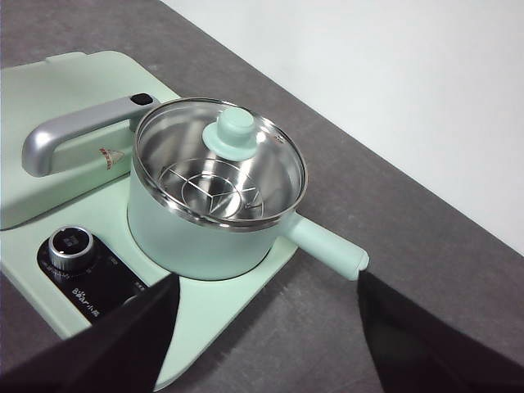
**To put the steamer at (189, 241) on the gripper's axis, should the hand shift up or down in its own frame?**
down

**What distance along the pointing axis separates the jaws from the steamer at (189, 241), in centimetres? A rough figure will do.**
16

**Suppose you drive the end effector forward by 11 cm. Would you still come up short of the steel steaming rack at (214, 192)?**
Yes

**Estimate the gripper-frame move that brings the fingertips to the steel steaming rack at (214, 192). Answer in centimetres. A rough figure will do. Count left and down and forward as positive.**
(6, 6, 25)

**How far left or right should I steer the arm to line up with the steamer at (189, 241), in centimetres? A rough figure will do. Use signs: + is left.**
6

